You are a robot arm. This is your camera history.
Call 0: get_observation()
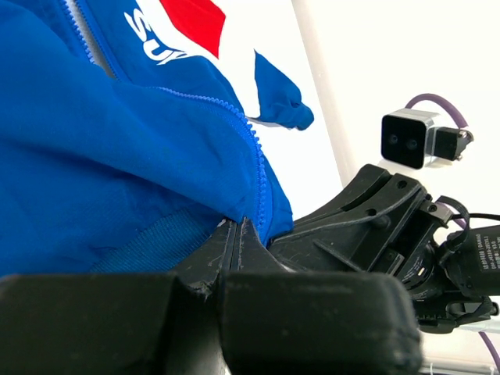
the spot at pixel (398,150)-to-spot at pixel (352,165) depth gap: 50.2 cm
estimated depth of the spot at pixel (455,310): 29.2 cm
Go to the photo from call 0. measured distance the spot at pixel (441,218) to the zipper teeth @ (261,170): 14.8 cm
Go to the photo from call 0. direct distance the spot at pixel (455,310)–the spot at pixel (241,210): 27.4 cm
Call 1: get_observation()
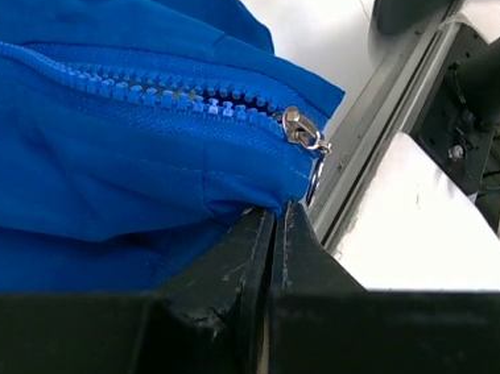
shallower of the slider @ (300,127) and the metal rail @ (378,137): the slider
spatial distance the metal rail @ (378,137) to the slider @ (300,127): 23.6 cm
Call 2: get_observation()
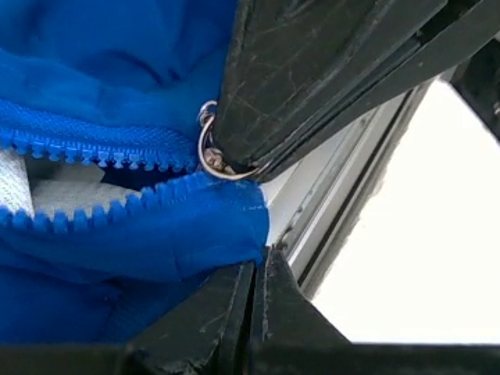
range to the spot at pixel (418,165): 29.6 cm
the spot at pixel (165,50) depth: 22.9 cm
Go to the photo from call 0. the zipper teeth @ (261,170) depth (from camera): 15.1 cm
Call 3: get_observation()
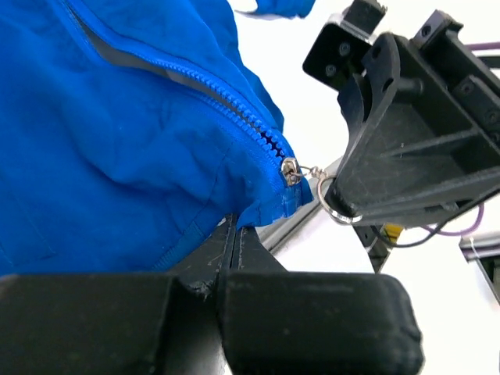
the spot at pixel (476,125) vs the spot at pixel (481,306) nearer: the spot at pixel (476,125)
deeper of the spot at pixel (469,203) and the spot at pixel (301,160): the spot at pixel (301,160)
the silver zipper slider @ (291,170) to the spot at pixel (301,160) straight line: 25.0 cm
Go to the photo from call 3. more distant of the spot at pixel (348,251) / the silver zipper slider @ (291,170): the spot at pixel (348,251)
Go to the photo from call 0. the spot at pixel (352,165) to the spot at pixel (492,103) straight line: 29.6 cm
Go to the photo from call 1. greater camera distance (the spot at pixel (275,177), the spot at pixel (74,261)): the spot at pixel (74,261)
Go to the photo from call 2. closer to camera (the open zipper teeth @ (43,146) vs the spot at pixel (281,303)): the spot at pixel (281,303)
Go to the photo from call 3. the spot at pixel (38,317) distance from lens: 3.1 cm
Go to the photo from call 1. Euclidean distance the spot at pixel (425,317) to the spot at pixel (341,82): 35.2 cm
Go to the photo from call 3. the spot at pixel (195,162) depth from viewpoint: 16.7 cm
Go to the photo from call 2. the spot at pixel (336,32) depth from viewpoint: 12.1 cm
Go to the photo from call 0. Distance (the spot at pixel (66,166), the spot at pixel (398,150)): 24.6 cm
